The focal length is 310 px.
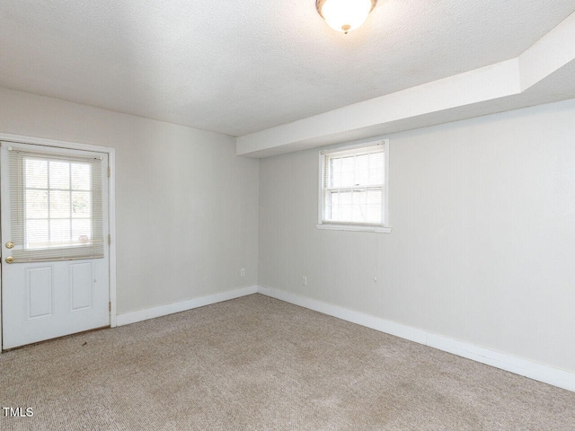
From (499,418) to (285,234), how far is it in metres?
3.36

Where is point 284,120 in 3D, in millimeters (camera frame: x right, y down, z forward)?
(-41, -1235, 4043)

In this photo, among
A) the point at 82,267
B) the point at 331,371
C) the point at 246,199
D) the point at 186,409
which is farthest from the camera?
the point at 246,199

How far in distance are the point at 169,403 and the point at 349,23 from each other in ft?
9.19

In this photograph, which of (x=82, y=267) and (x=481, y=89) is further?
(x=82, y=267)

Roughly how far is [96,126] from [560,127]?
15.2 ft

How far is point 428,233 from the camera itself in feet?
11.0

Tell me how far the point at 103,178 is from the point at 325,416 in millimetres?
3452

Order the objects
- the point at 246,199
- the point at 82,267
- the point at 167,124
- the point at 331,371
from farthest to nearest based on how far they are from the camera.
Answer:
the point at 246,199, the point at 167,124, the point at 82,267, the point at 331,371

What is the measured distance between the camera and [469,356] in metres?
3.02

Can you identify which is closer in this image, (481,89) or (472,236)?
(481,89)

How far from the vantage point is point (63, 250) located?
3.46 m

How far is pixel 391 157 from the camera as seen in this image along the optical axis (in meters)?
3.65

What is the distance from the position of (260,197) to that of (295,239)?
3.47 ft

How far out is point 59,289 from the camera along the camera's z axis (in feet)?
11.3

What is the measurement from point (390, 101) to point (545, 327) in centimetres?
246

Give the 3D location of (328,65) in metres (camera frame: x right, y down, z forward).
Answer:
(0.33, -1.23, 2.53)

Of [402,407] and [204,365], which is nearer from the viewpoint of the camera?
[402,407]

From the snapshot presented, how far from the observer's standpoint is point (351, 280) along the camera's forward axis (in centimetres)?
405

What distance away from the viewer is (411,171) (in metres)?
3.48

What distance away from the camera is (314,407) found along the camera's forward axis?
7.38ft

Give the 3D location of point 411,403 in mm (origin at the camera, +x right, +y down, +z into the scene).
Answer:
(922, 1395, 2299)

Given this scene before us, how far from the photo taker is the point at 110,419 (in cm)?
210
